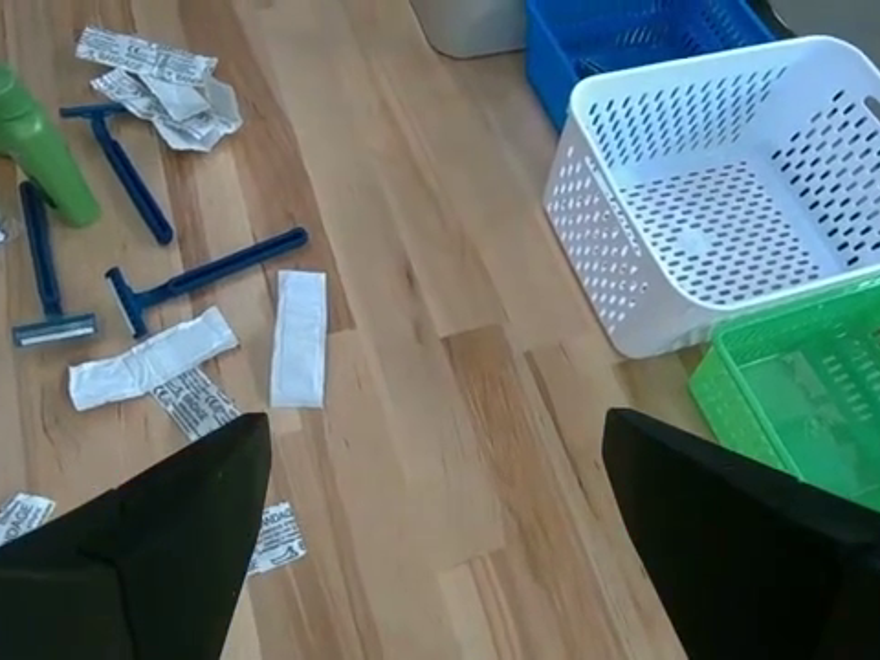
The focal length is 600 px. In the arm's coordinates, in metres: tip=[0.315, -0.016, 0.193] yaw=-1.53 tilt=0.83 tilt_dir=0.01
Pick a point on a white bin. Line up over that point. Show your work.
White bin: pixel (747, 184)
Where the gripper would land: (400, 557)
Error right in the picture: about 0.242 m
Error up in the picture: about 0.242 m
Picture right, in the arm's axes = (cos(yaw), sin(yaw)) = (cos(-1.53), sin(-1.53)) = (0.041, -0.999)
Picture up, in the arm's axes = (-sin(yaw), cos(yaw)) = (0.999, 0.041)
Move = error right * picture right + error up * picture up = 0.242 * (0.041, -0.999) + 0.242 * (0.999, 0.041) = (0.252, -0.232) m
Goal = tip + move = (0.315, -0.016) + (0.252, -0.232) = (0.567, -0.248) m
Length of the move = sqrt(0.252^2 + (-0.232)^2) = 0.343 m
Lined up before the move (within 0.02 m)? 0.343 >= 0.02, so no
